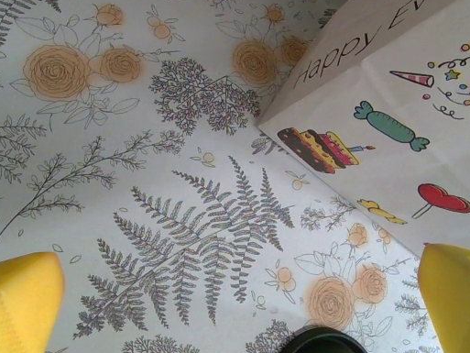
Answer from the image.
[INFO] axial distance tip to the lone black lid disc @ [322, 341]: 3.5 inches.
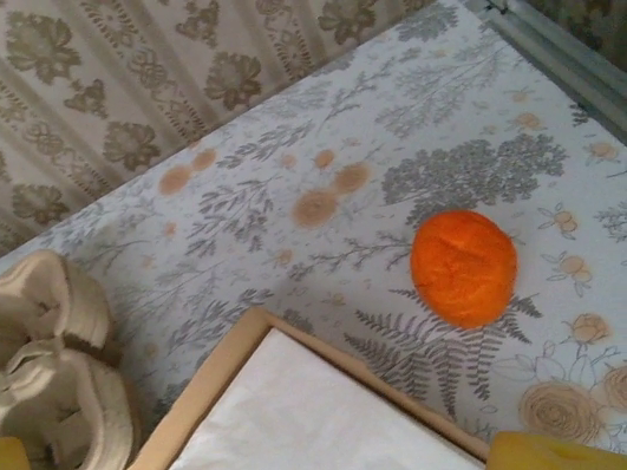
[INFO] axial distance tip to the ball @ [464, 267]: 7.2 inches.
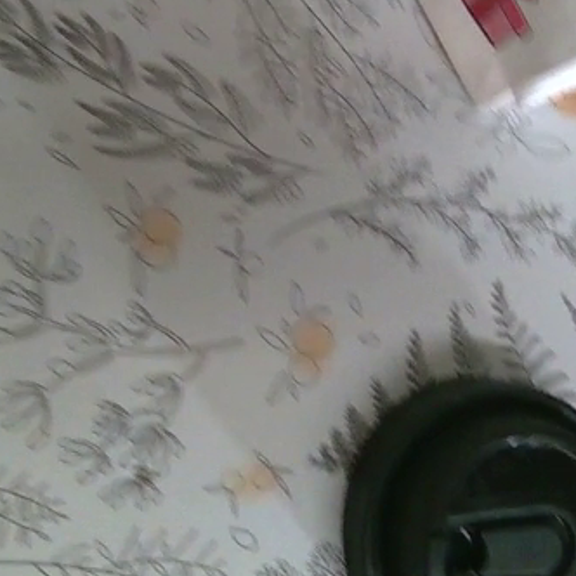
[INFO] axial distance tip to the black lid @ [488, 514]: 2.5 inches.
